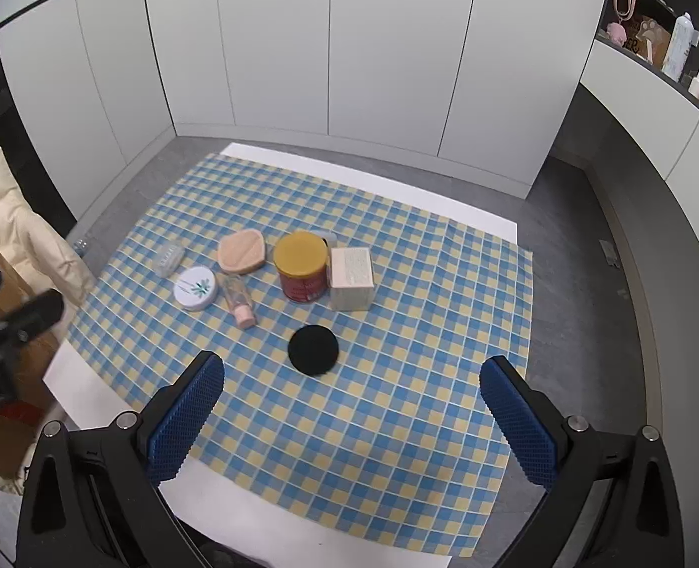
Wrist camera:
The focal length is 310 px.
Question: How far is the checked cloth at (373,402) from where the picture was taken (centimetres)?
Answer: approximately 29.2 cm

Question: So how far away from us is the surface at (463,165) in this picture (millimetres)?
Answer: approximately 1142 mm

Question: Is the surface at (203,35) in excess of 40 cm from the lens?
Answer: yes

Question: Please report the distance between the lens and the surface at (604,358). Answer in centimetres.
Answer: approximately 78.2 cm

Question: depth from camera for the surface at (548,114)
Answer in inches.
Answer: approximately 32.3 in

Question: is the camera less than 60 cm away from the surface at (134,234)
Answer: yes

